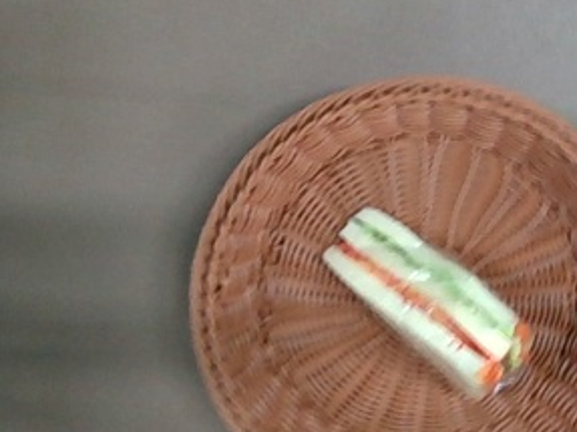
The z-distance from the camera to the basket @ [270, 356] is 54 centimeters.
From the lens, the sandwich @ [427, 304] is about 44 centimeters away.
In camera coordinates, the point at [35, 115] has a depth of 55 centimeters.
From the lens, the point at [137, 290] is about 56 centimeters away.
